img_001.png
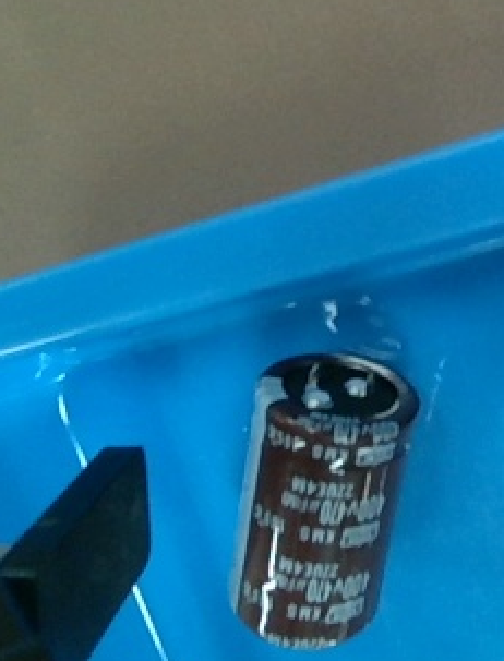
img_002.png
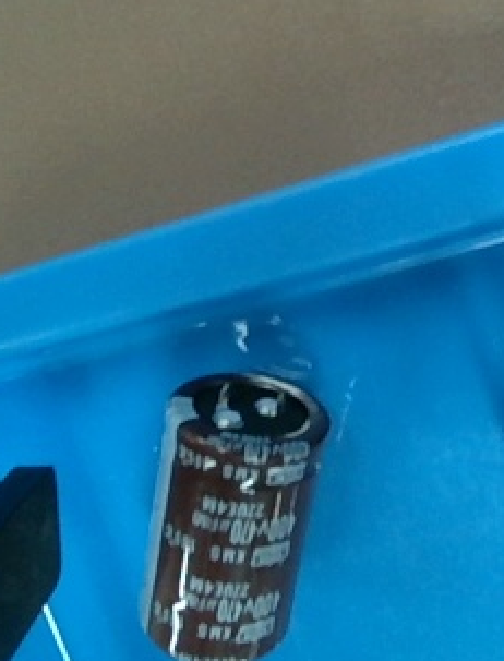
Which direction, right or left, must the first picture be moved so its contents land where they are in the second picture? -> left
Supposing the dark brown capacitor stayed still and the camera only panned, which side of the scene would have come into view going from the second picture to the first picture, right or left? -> left
